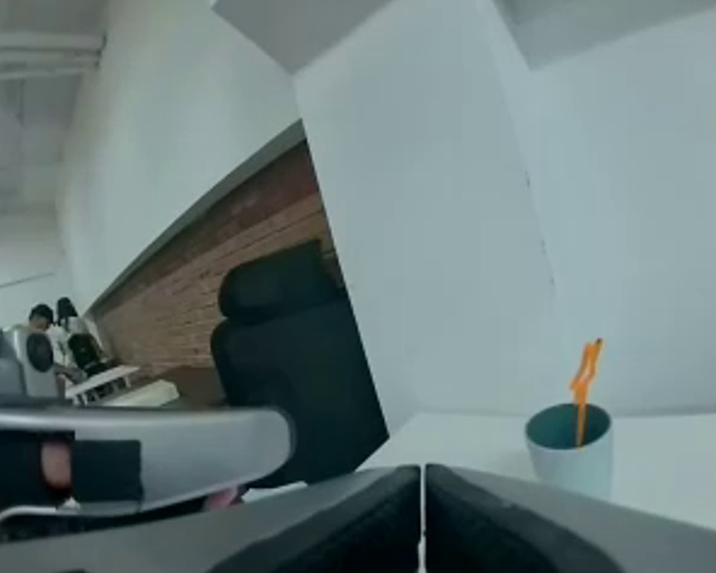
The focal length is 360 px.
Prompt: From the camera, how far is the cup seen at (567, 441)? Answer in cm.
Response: 30.1 cm.

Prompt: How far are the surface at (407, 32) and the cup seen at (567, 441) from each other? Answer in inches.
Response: 23.7 in.

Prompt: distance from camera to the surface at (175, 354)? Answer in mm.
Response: 2241 mm.

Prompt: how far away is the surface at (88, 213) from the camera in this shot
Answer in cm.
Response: 269.6 cm.

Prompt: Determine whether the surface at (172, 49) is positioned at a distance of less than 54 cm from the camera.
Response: No.

